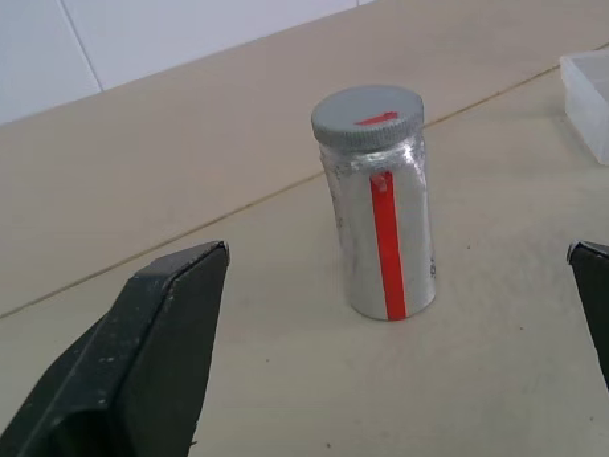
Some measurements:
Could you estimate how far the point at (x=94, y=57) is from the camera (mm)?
Approximately 686 millimetres.
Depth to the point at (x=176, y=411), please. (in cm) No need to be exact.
Approximately 8 centimetres.
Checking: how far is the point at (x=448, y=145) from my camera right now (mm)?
Approximately 392 millimetres.
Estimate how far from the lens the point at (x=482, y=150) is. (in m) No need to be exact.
Approximately 0.38 metres.
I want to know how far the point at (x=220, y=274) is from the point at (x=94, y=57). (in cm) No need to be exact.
Approximately 67 centimetres.
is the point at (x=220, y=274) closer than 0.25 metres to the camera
Yes.
